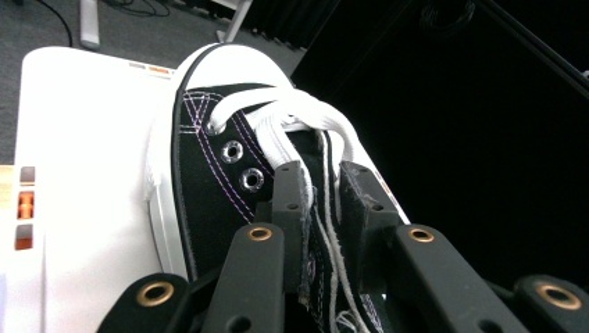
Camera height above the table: 130 mm.
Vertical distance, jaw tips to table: 64 mm.
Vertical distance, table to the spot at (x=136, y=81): 0 mm.
